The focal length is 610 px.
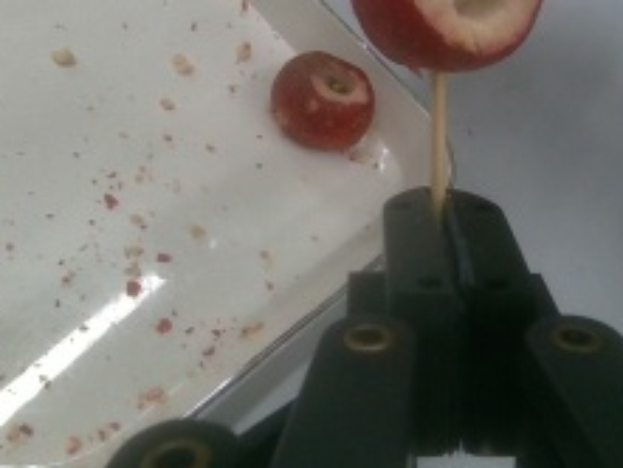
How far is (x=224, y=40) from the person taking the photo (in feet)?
0.623

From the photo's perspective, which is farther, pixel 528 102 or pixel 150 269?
pixel 528 102

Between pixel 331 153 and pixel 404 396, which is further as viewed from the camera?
pixel 331 153

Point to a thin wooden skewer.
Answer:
[438, 142]

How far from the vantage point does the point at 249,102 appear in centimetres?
18.1

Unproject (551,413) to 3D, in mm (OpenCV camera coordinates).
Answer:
(25, 19, 63)

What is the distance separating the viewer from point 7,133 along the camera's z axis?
15.1 cm

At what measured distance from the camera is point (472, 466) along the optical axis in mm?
151

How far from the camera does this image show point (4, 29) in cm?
16.5

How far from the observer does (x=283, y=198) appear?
0.553 feet

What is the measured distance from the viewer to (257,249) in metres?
0.158

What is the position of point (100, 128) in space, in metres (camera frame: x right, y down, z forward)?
(-0.053, -0.027, 0.160)

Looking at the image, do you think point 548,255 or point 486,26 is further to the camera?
point 548,255

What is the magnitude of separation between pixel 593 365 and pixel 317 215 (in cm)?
11.1

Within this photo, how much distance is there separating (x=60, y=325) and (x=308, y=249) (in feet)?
0.201

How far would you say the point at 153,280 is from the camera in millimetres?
145

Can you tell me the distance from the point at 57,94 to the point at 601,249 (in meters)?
0.178

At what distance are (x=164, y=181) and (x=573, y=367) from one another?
0.387 feet
